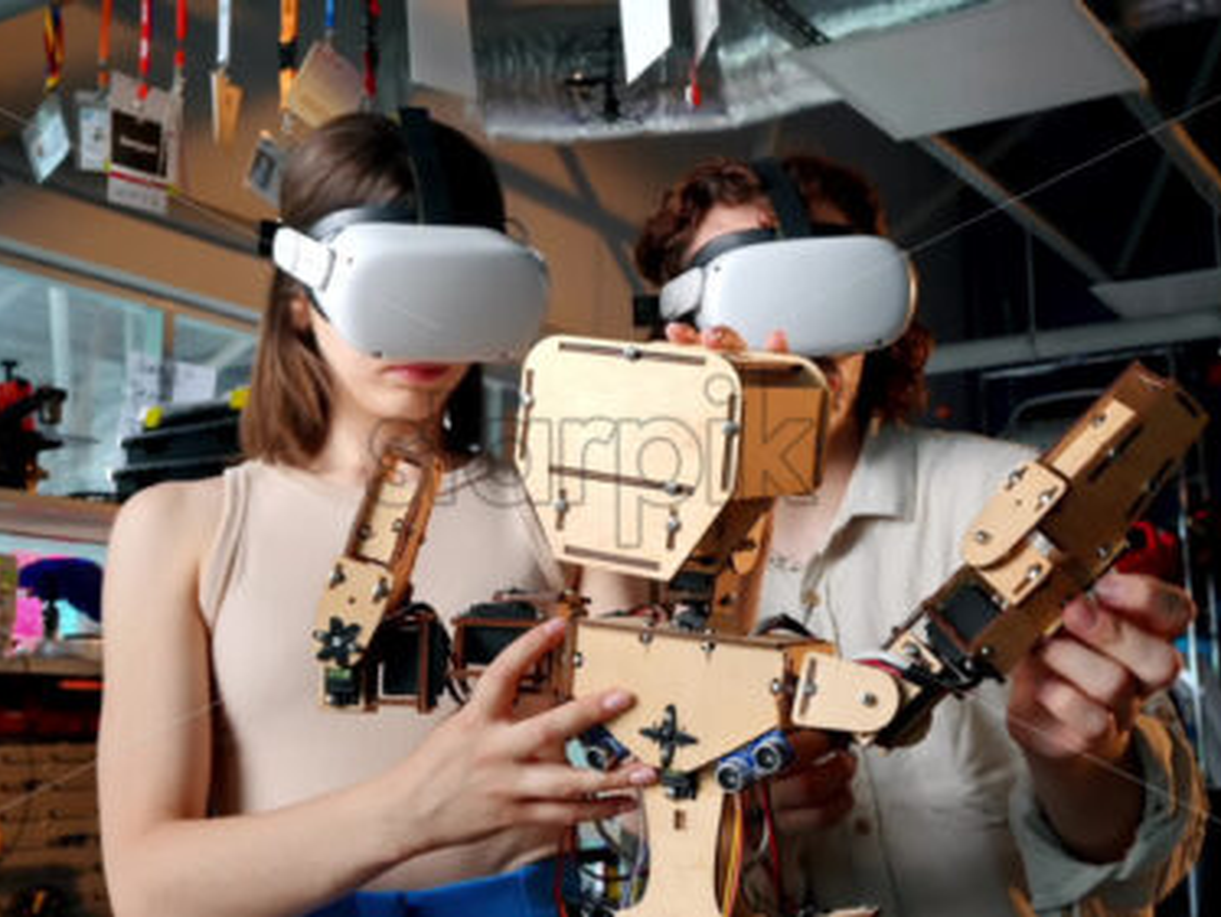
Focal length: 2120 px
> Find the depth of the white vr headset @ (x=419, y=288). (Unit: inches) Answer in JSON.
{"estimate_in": 56.7}
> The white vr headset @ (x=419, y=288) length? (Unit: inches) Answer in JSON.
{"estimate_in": 7.4}
